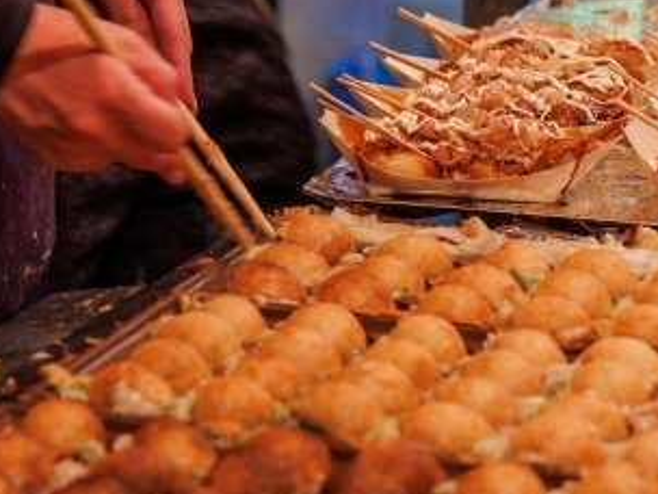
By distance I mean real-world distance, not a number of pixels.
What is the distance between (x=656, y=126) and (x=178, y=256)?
1820 millimetres

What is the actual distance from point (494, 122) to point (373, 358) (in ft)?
3.14

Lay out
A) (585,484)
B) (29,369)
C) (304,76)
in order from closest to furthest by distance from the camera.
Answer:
(585,484) → (29,369) → (304,76)

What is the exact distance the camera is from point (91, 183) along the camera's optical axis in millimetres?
4594

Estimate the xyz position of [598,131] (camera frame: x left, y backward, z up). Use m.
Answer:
(-0.48, -3.29, 0.21)

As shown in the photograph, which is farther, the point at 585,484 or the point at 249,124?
the point at 249,124

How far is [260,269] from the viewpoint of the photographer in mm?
2718

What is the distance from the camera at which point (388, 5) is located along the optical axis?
32.1 ft

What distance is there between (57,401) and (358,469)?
1.32 ft

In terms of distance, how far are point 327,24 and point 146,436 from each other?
287 inches

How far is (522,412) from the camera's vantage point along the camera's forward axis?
90.9 inches

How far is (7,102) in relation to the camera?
240 cm

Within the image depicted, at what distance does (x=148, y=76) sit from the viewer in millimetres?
2393

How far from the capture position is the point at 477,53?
12.2 feet

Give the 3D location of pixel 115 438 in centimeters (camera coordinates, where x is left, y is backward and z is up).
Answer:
(25, -222, -23)

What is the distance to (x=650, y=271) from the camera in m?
2.82

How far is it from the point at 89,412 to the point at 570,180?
124 cm

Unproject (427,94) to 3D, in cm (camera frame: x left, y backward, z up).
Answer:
(-18, -344, 28)

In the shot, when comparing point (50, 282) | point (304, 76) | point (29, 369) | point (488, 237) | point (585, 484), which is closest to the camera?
point (585, 484)

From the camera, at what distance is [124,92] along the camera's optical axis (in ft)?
7.64

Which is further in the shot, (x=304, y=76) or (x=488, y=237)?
(x=304, y=76)

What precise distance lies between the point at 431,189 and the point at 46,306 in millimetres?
683

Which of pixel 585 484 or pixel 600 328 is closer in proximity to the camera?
pixel 585 484
